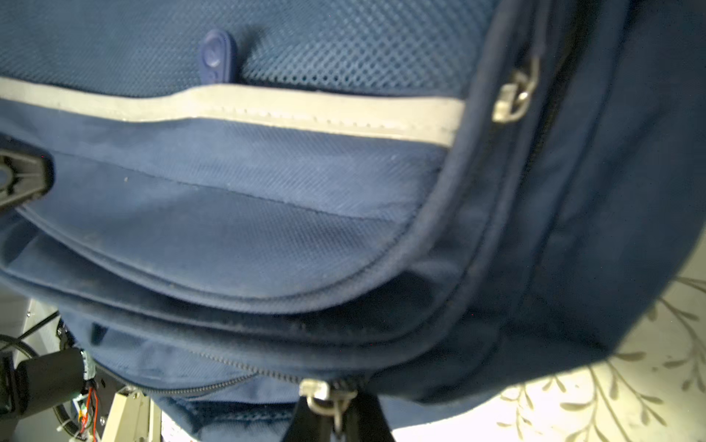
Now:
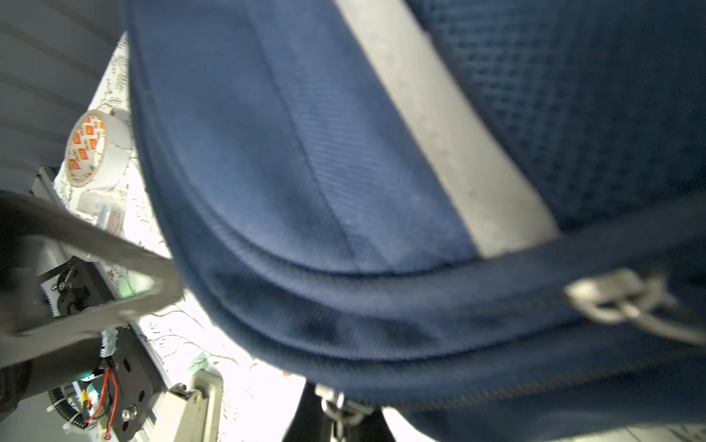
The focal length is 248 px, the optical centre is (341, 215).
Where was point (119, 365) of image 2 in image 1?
[99, 384]
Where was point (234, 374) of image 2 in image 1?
hidden
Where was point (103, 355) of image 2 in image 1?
[86, 378]
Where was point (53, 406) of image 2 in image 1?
[61, 426]
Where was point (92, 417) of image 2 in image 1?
[85, 428]
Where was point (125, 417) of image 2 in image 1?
[102, 422]
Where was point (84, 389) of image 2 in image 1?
[80, 408]
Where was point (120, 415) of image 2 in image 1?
[99, 421]
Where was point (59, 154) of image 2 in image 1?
hidden
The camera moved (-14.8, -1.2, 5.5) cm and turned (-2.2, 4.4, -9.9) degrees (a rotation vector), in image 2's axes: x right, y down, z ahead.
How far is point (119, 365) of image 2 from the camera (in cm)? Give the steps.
Match in image 1: (99, 384)
Lens distortion: small, but non-square pixels can throw off triangulation
Depth ≈ 25.4 cm
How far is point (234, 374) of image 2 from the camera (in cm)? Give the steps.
Match in image 1: hidden, so can't triangulate
Depth ≈ 21.1 cm
